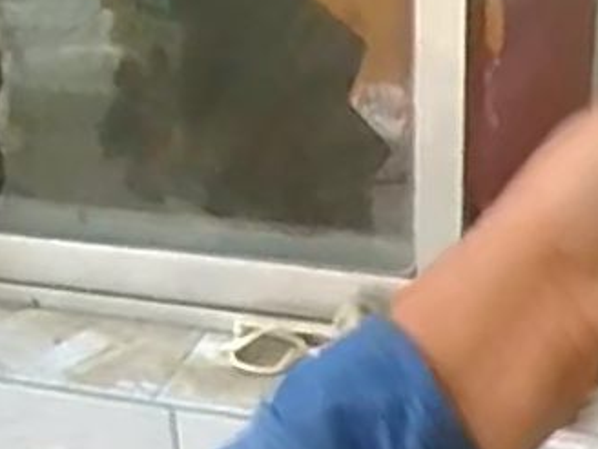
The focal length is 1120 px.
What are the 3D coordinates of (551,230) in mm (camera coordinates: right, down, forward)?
(82, 2, 363)

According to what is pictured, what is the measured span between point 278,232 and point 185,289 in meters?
0.096

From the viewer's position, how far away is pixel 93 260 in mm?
1022

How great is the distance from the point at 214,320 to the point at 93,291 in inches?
4.98

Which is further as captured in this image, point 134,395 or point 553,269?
point 134,395

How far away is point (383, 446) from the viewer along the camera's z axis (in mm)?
353

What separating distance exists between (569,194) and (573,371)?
58 millimetres

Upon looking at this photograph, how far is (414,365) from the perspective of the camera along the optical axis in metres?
0.359

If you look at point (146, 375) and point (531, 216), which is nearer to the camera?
point (531, 216)

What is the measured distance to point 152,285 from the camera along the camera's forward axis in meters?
1.001

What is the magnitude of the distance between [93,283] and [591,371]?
71.7 centimetres

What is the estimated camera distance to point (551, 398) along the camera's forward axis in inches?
14.56

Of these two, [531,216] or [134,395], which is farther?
[134,395]

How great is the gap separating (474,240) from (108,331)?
2.233 ft

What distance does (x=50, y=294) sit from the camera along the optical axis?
1048 millimetres

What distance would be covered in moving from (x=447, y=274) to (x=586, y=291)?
0.046 metres

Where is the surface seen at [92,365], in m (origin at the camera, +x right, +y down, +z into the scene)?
(-0.176, 0.120, 0.958)

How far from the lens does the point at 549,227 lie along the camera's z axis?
0.363 meters

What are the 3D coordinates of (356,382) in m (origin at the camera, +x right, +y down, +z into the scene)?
(0.018, 0.051, 0.361)

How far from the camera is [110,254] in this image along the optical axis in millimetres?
1013

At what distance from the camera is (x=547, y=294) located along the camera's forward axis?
36.1cm
